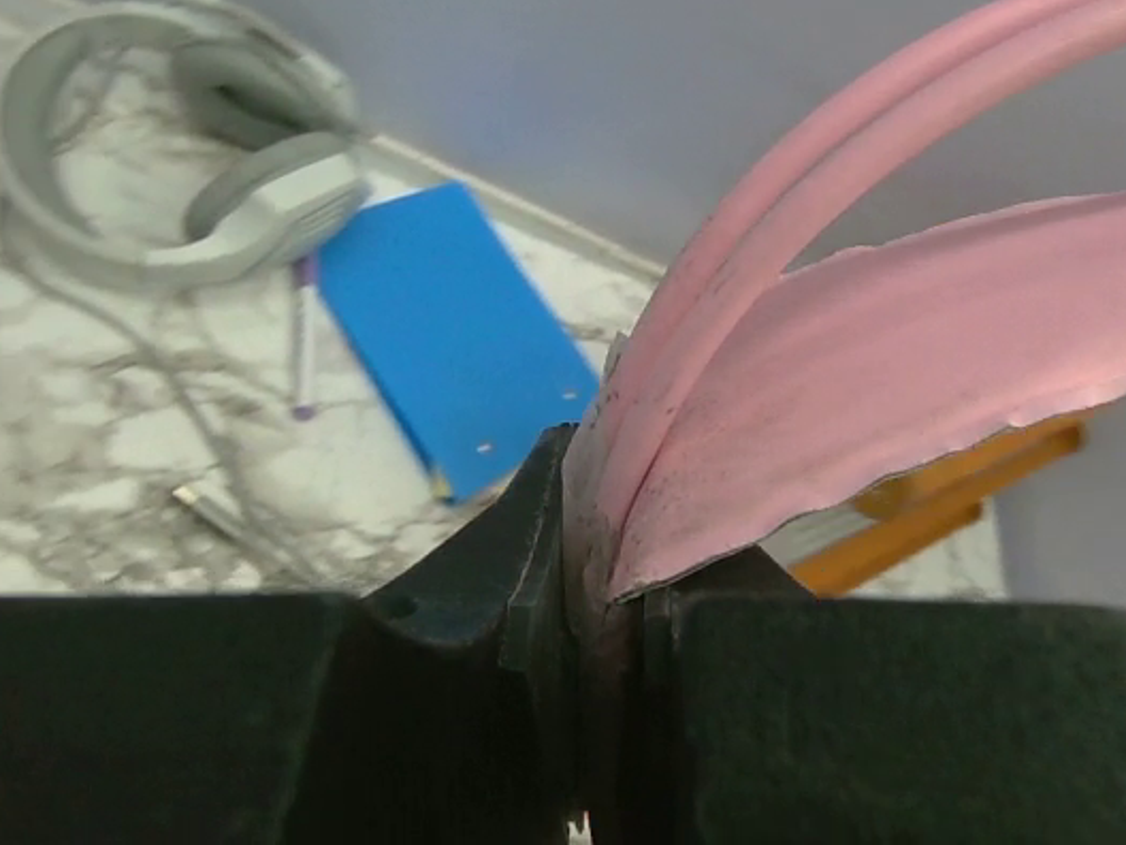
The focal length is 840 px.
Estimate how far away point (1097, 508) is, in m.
0.92
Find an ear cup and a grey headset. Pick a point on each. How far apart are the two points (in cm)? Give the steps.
Ear cup: at (297, 152), depth: about 51.0 cm
Grey headset: at (254, 88), depth: about 53.2 cm
Difference in the image plane: about 5.9 cm
Depth difference = 53.2 - 51.0 = 2.2 cm
Total distance = sqrt(difference in the image plane^2 + depth difference^2) = sqrt(5.9^2 + 2.2^2) = 6.3 cm
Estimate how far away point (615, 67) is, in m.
0.59
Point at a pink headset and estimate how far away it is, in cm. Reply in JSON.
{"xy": [766, 391], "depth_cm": 9.5}
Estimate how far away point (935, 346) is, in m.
0.09
